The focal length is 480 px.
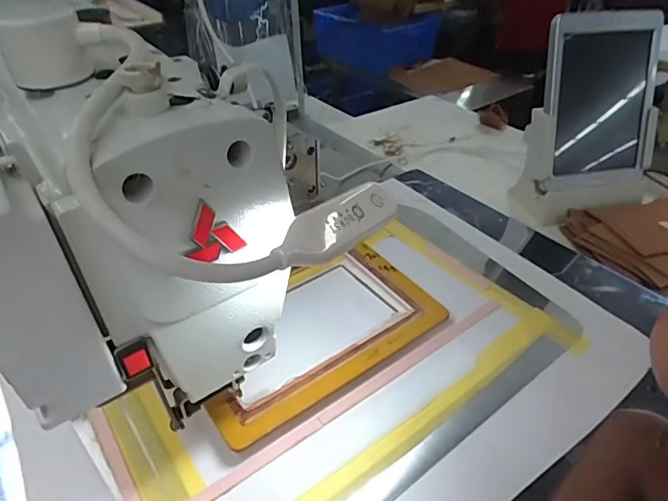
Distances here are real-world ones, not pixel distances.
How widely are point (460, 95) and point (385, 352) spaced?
1986 mm

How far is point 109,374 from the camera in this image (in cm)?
25.4

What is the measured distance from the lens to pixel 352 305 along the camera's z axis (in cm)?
49.6

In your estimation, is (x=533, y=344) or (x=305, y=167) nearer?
(x=533, y=344)

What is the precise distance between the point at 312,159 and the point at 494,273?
23.9 cm

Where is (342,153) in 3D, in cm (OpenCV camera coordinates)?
(1.3, -15.5, 76.7)

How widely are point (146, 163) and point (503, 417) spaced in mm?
337

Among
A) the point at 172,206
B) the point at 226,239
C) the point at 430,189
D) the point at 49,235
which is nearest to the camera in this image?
the point at 49,235

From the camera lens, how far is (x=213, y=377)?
306 mm

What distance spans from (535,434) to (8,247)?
1.257ft

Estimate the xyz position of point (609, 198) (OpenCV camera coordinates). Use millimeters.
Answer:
(365, -69, 635)

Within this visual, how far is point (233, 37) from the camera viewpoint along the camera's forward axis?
1.086 m

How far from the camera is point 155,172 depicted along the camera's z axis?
21.0 cm

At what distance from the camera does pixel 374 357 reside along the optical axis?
1.351 feet

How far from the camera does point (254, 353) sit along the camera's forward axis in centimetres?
32.0

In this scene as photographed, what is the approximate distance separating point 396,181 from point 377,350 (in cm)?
32.1

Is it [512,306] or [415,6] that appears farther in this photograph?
[415,6]

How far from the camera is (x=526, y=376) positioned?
41.8 centimetres

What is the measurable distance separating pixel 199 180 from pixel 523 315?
363 mm

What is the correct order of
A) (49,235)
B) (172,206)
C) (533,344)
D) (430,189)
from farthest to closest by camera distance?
(430,189), (533,344), (172,206), (49,235)

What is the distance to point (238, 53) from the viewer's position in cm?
105.6

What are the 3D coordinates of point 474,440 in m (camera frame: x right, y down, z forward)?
(0.109, 0.148, 0.373)

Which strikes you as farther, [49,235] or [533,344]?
[533,344]
